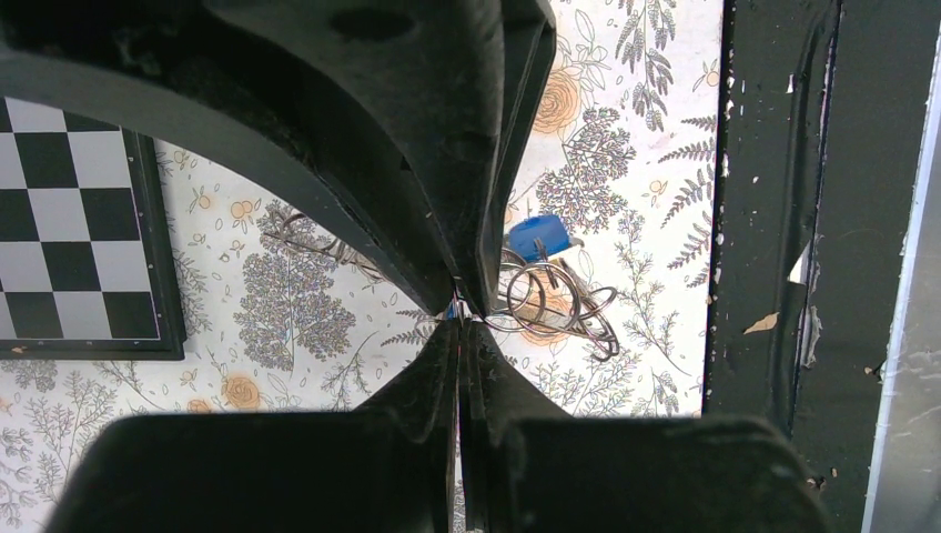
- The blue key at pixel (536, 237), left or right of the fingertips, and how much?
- Right by 1.8 in.
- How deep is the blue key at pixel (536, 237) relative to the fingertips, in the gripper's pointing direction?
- 5.7 in.
